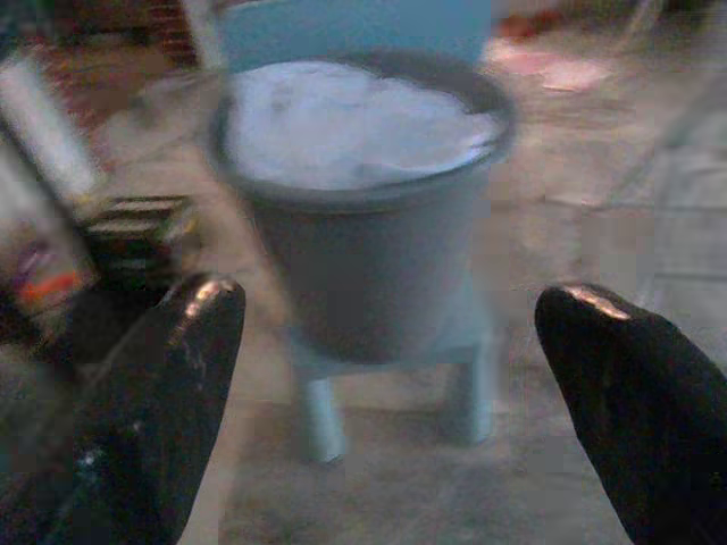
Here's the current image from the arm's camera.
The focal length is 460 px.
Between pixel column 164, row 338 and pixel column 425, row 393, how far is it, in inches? 34.3
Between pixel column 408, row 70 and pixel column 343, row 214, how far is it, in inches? 11.8
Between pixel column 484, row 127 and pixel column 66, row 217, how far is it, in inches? 33.9
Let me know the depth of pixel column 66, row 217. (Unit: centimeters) 90.2
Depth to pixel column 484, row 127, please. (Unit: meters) 0.407
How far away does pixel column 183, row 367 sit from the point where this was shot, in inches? 2.7
